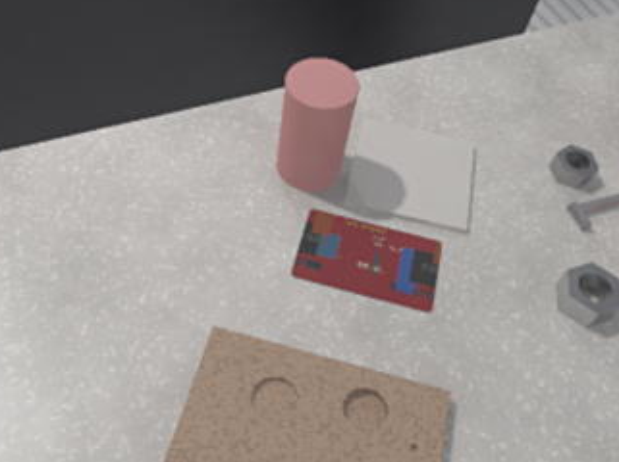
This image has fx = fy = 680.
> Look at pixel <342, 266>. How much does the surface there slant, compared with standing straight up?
About 90°.
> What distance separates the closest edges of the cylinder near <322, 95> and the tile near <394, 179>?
About 0.7 cm.
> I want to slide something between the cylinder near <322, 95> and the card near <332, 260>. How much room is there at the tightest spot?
About 1.5 cm.
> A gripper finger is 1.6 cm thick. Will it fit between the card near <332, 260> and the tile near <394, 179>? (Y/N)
N.
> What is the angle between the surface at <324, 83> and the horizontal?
About 0°.
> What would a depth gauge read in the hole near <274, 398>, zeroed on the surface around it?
About 0.3 cm.
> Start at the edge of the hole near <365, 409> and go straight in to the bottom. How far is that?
About 0.5 cm.
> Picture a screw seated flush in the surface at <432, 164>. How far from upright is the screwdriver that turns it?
About 0°.
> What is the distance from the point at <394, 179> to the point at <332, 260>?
About 7.8 cm.
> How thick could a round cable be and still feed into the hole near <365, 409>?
About 2.4 cm.
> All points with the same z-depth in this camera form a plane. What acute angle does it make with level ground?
About 37°.
